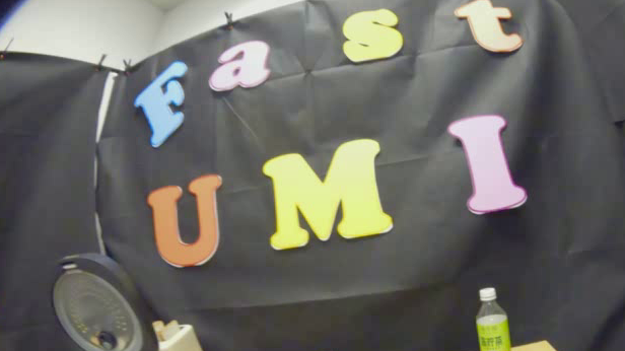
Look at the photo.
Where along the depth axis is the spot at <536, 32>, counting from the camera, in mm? about 780 millimeters
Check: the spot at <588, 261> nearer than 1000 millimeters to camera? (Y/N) Y
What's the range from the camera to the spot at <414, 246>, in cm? about 79 centimeters
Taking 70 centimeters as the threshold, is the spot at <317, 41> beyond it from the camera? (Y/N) Y
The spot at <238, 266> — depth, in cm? about 93 centimeters
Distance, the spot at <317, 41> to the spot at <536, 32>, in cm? about 71 centimeters
